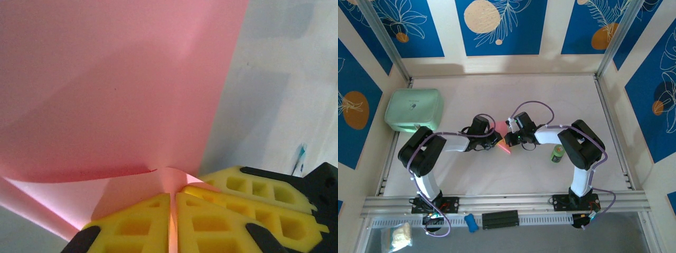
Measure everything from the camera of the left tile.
In the camera picture, the jaws need to travel toward the pink paper near column 116, row 79 by going up.
Compared with the jaws, the pink paper near column 116, row 79 is off to the left.
The pink paper near column 116, row 79 is at a depth of 0.068 m.
